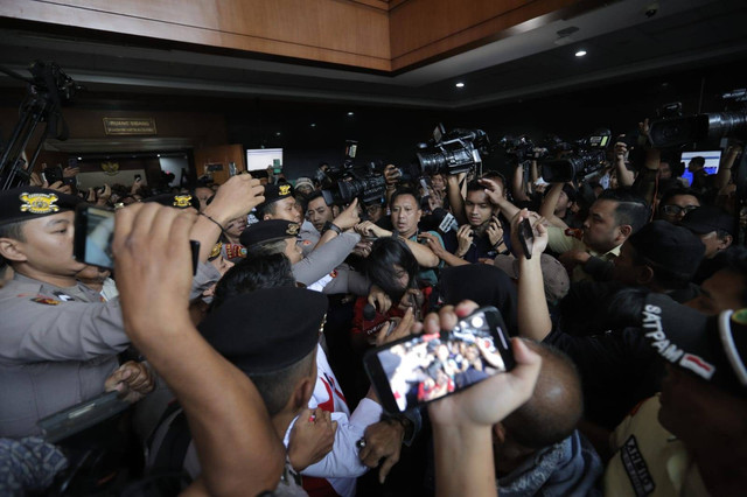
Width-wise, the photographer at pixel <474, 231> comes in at 1.5 ft.
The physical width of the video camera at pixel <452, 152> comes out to 0.9 ft.
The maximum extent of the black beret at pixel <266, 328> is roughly 0.8 ft.
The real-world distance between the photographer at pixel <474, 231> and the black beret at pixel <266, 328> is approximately 6.6 ft.
